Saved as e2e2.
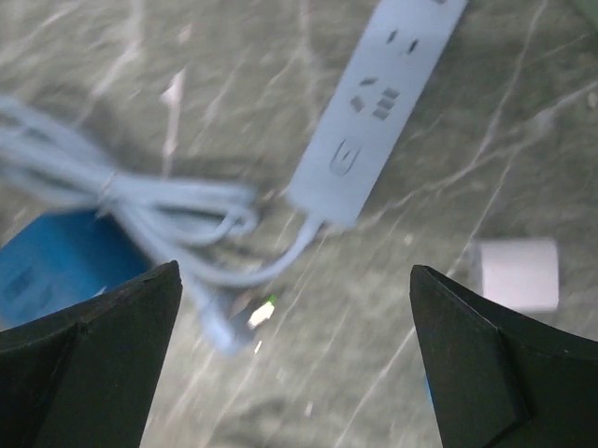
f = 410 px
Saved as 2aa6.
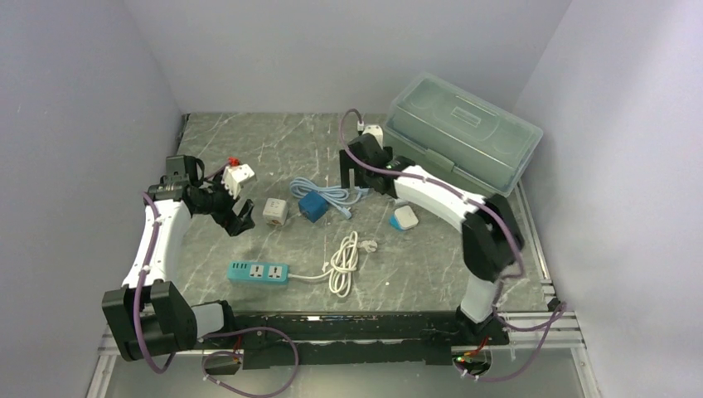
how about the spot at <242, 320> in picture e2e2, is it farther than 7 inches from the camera Yes
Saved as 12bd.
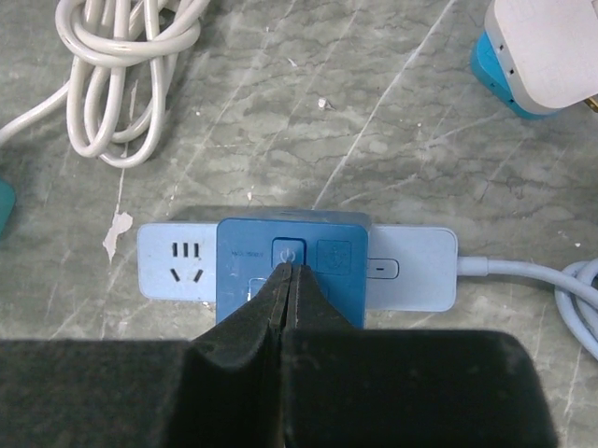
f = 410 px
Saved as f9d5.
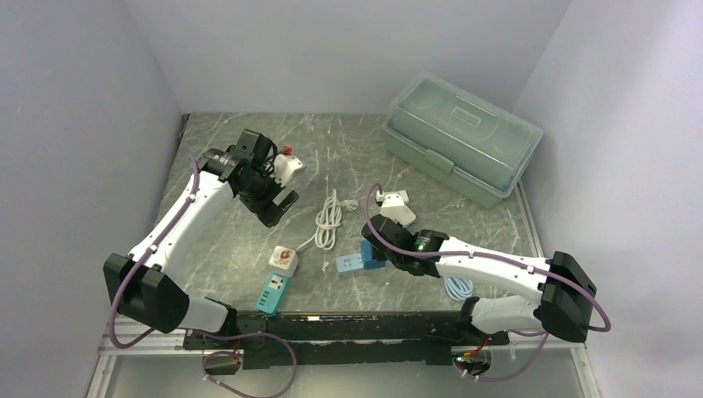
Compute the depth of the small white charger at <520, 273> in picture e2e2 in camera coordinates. Approx. 8.9 inches
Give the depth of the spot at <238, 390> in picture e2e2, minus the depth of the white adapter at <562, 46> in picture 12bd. 3.8 inches
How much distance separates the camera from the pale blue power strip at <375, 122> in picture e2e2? Approx. 9.0 inches
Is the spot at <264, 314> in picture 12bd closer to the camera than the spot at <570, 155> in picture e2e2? Yes
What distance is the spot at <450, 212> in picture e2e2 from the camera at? Approx. 10.0 inches
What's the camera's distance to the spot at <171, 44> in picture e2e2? Approx. 10.4 inches
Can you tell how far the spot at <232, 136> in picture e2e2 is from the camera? Approx. 10.4 inches
